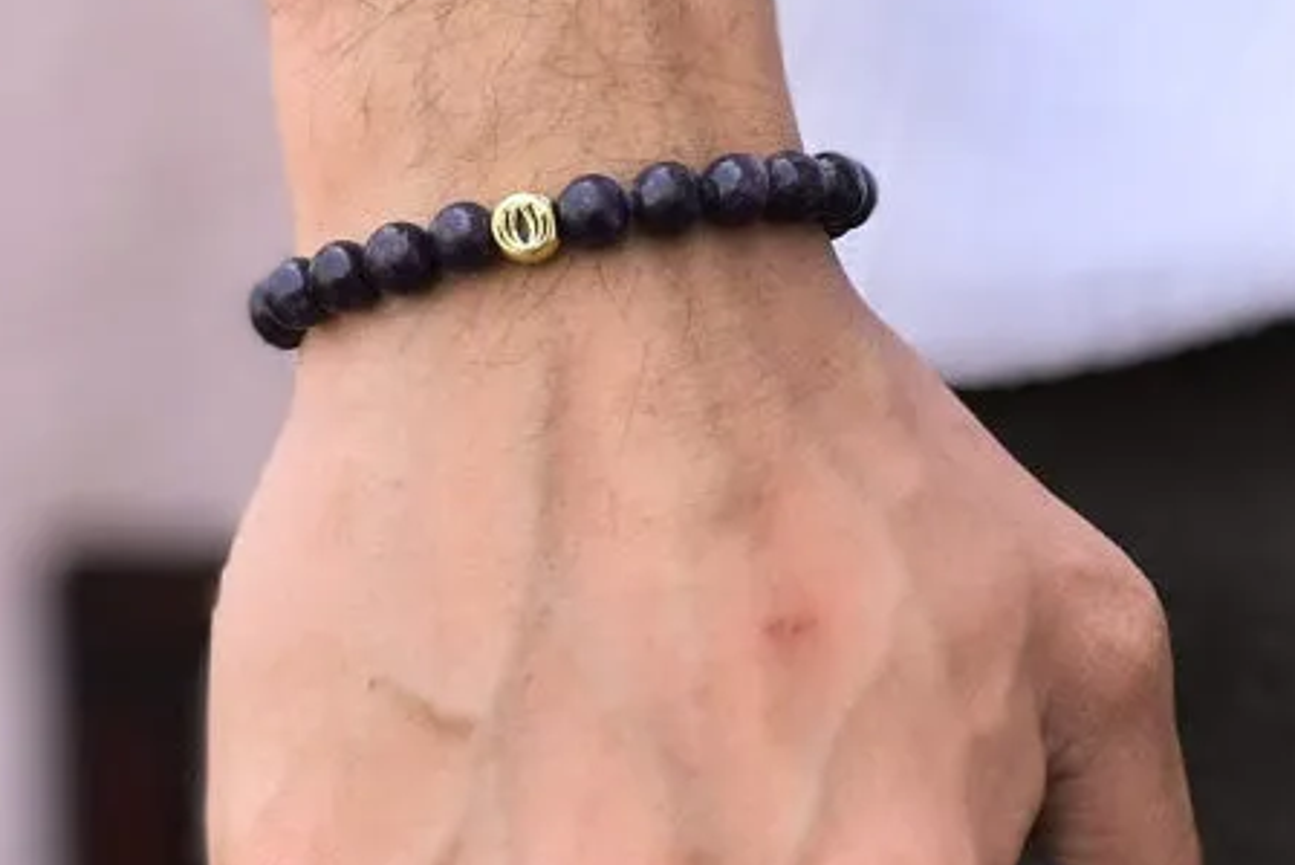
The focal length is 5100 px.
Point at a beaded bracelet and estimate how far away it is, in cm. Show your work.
Location: (562, 227)
Edge pixels: (247, 302), (868, 172)
Size in the image = sqrt((868 - 247)^2 + (302 - 172)^2) = 634 px
Physical size: about 7.3 cm
Distance from the camera = focal length * physical size / size in the image = 5100 * 7.3 / 634 = 58.7 cm
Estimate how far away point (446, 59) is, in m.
0.600
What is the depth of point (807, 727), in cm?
55.9
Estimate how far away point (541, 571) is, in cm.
56.9
